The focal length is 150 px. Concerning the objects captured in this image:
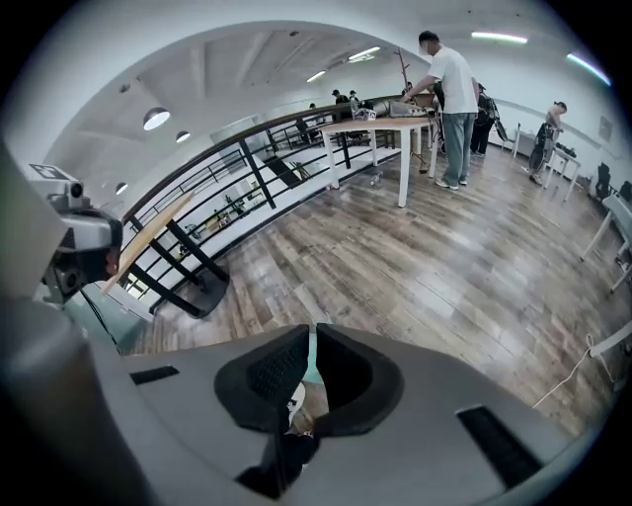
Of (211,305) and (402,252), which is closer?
(402,252)

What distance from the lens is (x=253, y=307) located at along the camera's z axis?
0.969m

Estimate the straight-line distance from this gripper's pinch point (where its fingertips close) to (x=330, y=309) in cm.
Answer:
78.8

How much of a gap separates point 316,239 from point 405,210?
0.895 meters

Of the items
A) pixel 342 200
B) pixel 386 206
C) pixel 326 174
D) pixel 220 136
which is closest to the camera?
pixel 386 206

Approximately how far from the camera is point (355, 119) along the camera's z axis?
3.756ft

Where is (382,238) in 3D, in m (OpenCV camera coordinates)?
(0.535, -0.090, 1.098)

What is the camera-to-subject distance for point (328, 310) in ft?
2.728

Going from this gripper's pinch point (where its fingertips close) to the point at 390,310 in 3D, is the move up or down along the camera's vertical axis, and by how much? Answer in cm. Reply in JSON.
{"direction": "down", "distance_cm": 27.8}

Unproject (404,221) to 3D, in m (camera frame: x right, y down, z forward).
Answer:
(0.778, -0.244, 1.157)

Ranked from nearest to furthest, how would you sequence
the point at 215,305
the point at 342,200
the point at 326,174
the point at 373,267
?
the point at 373,267 → the point at 215,305 → the point at 342,200 → the point at 326,174

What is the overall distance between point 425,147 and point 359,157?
5.886ft

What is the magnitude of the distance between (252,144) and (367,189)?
6375mm

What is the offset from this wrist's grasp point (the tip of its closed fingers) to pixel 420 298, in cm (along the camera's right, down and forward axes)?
(60.7, 22.2, 61.0)

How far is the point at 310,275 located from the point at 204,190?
23.085 feet

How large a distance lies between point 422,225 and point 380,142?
106.00 inches

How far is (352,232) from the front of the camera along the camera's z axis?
123.4 centimetres

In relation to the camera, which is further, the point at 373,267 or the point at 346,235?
the point at 346,235

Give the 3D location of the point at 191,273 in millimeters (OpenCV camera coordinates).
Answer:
(-1252, 235, 1261)

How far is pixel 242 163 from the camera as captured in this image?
5773mm

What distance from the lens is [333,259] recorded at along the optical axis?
3.573 feet

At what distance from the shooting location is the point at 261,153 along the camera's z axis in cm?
543.4

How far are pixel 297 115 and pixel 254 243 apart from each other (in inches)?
59.98

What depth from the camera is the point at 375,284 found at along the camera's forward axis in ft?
2.832

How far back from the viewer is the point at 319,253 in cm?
116.5

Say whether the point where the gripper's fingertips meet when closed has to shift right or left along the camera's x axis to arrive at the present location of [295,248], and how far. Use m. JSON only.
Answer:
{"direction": "left", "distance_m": 0.150}

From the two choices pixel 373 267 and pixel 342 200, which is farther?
pixel 342 200
